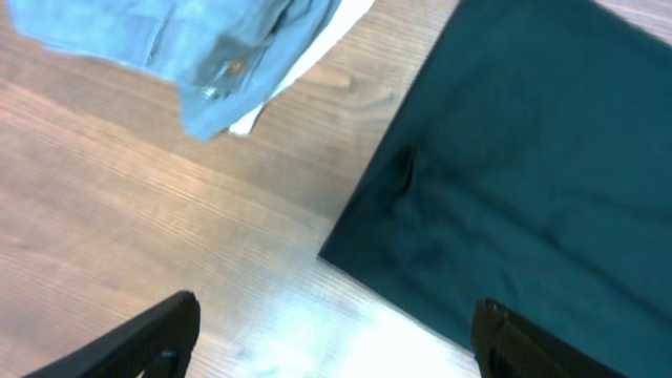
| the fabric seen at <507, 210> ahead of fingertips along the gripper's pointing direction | 0.172 m |
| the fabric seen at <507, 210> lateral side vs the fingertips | right |
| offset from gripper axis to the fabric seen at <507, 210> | 0.140 m to the right and 0.066 m down |
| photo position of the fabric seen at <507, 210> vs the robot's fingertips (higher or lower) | higher |
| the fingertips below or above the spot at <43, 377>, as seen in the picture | above |
